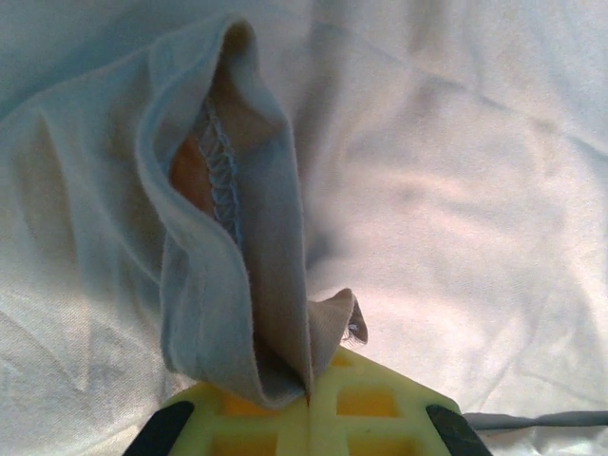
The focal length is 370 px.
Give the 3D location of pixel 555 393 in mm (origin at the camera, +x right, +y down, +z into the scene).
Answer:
(135, 89, 196)

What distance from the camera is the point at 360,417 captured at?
0.195ft

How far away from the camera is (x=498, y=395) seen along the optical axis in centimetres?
18.4

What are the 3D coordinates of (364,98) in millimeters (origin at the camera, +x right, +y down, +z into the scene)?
(18, -38, 108)

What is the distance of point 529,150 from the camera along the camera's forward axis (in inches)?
5.09

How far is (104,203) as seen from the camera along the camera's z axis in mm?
99

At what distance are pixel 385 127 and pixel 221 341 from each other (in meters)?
0.08

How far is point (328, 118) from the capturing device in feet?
0.35

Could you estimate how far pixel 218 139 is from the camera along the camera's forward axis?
0.10 metres

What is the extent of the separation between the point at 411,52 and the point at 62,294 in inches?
4.93

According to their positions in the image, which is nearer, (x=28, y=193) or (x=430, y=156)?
(x=28, y=193)

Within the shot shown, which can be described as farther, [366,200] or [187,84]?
[366,200]

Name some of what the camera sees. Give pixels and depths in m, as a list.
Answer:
- tan t-shirt [233,275]: 0.069 m

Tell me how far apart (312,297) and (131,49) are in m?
0.09

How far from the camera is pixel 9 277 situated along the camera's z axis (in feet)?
0.34

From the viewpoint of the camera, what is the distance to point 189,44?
8.7 centimetres

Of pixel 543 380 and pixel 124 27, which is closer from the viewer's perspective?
pixel 124 27

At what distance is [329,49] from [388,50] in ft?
0.06
